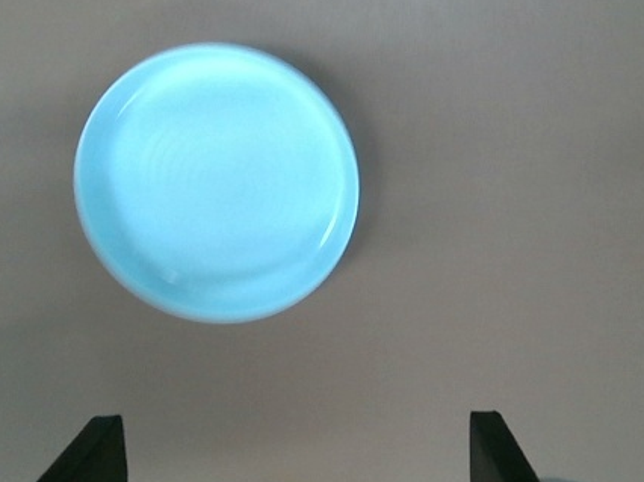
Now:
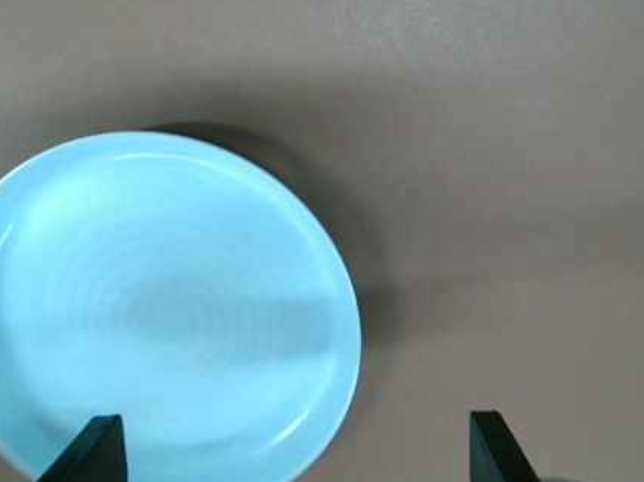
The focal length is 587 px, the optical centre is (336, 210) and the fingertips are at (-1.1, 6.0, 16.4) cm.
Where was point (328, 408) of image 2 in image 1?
[328, 250]
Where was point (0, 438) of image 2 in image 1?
[107, 249]
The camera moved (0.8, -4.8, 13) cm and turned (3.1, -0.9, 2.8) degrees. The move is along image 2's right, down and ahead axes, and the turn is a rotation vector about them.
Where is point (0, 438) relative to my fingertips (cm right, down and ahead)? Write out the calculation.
Same point in image 1: (107, 249)
Lens distortion: small
Corrected for the turn = (107, 249) rotated by (-3.1, 0.9, -2.8) degrees = (119, 292)
Shift in y = 292 - 438 = -146 px
Pixels from centre = 292 - 210 = 82 px
Depth = (focal length × move down - pixels from centre × move ahead) / shift = (587 × (-4.8) - 82 × 13) / (-146) = (-2817.6 - 1066) / (-146) = -3883.6 / (-146) = 26.6 cm
Right of the camera ≈ -15.4 cm
Down from the camera ≈ 10.5 cm
Offset = (right, down, depth) - fingertips = (-15.4, 10.5, 26.6) - (-1.1, 6.0, 16.4) = (-14.3, 4.5, 10.2) cm
Between the fingers? no
